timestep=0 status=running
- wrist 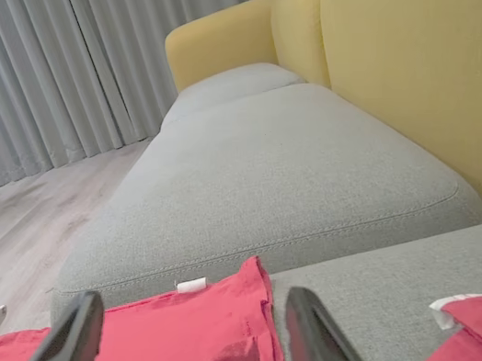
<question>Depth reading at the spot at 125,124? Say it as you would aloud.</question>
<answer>Three hundred sixty centimetres</answer>
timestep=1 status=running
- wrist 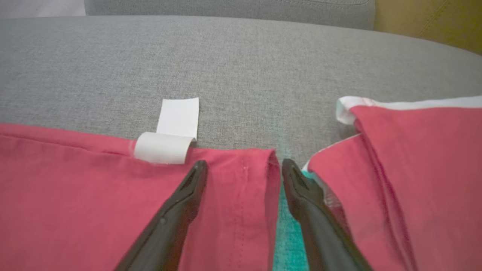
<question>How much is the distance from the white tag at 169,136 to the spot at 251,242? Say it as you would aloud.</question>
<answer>Seven centimetres</answer>
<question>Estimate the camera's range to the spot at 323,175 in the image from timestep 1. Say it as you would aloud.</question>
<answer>Nine centimetres</answer>
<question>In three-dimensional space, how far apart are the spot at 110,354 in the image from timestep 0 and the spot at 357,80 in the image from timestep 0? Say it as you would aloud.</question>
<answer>One hundred one centimetres</answer>
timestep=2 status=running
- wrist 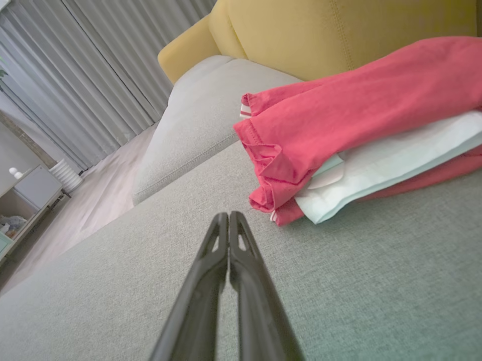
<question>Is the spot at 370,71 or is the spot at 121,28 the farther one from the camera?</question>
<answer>The spot at 121,28</answer>
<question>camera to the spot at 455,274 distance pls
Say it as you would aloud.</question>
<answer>Thirteen centimetres</answer>
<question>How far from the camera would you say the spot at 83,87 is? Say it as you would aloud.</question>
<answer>Three hundred twenty-two centimetres</answer>
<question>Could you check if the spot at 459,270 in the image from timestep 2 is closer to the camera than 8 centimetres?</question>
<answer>No</answer>
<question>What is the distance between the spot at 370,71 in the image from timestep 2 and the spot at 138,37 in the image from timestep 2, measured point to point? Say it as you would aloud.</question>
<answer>Three hundred sixty-one centimetres</answer>
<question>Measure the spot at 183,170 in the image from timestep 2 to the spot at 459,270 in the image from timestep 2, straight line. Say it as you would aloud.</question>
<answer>Fifty-five centimetres</answer>
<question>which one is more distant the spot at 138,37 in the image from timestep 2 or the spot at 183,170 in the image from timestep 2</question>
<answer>The spot at 138,37 in the image from timestep 2</answer>
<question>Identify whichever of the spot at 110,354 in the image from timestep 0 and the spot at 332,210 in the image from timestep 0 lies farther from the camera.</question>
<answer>The spot at 332,210 in the image from timestep 0</answer>
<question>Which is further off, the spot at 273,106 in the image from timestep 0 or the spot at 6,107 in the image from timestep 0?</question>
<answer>The spot at 6,107 in the image from timestep 0</answer>
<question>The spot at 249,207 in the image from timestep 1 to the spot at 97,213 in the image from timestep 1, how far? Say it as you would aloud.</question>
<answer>Eight centimetres</answer>
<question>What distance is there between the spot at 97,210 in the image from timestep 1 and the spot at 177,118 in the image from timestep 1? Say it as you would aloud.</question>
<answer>Seven centimetres</answer>
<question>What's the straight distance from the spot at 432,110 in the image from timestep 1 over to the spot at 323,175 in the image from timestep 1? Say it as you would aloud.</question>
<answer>Eight centimetres</answer>
